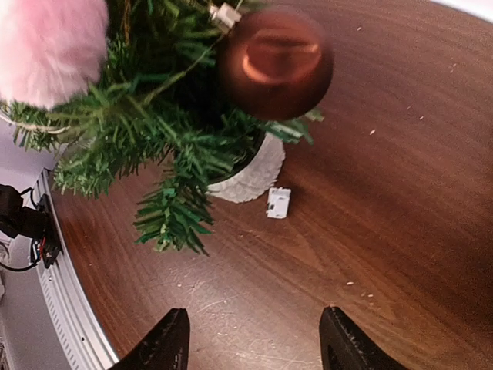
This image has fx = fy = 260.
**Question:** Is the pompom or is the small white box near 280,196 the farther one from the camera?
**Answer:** The small white box.

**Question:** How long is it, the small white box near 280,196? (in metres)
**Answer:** About 0.029 meters.

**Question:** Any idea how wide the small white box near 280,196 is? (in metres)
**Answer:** About 0.019 meters.

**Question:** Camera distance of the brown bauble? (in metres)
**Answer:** About 0.082 meters.

